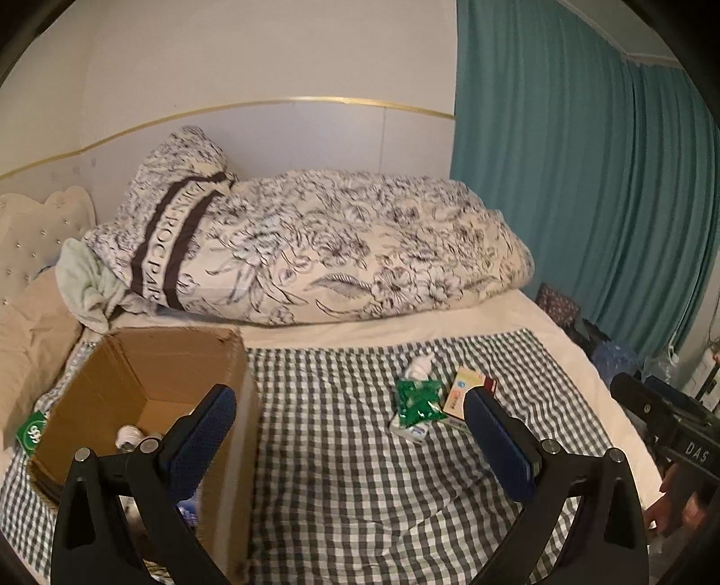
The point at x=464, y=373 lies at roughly 16.7 inches from the camera.
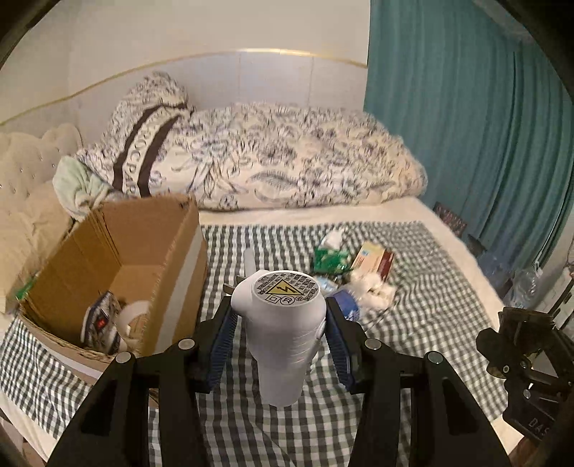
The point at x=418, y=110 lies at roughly 42.0 inches from the camera.
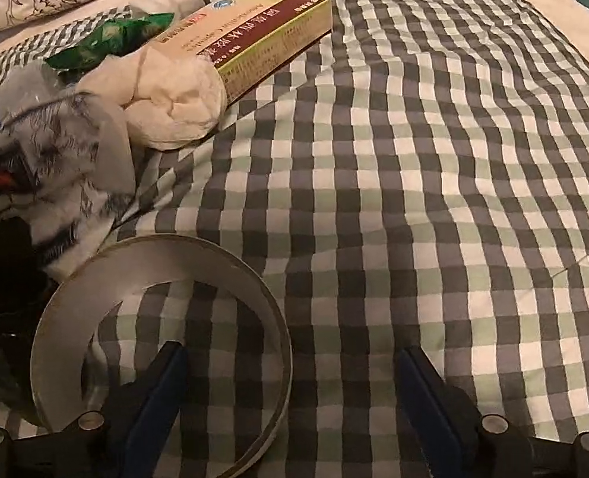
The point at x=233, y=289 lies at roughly 5.1 inches from the camera.
